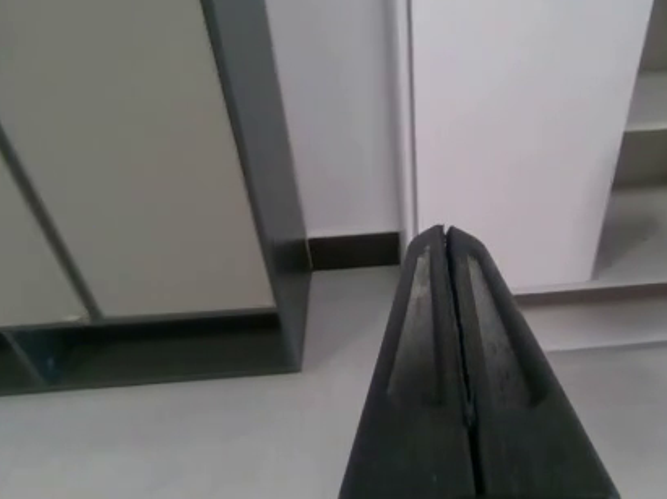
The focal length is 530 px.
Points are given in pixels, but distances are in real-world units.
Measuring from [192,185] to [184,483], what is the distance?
374 mm

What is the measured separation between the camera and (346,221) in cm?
95.1

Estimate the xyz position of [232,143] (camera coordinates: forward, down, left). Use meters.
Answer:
(0.589, -0.113, 0.105)

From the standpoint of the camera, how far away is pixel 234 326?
85.7 cm

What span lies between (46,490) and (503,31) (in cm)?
76.8

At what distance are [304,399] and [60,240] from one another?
0.37m

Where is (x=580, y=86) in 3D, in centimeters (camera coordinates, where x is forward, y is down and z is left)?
(53.1, -17.2, -25.9)

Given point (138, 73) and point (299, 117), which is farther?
point (299, 117)

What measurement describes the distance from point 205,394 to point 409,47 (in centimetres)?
56.0

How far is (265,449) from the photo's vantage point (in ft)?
2.31

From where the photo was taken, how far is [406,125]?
0.57 m

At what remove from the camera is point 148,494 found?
67.9cm

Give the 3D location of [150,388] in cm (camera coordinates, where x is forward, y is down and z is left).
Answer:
(82.1, 20.8, 27.0)

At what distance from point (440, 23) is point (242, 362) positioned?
1.797 ft

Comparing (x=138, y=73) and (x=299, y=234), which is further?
(x=299, y=234)

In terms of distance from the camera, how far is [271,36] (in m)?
0.78

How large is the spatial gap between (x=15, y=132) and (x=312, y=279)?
520 mm

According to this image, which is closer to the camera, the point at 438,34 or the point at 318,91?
the point at 438,34

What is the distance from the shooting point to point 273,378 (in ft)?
2.64

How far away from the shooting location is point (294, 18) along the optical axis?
30.19 inches

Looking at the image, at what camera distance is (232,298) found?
71.4 centimetres
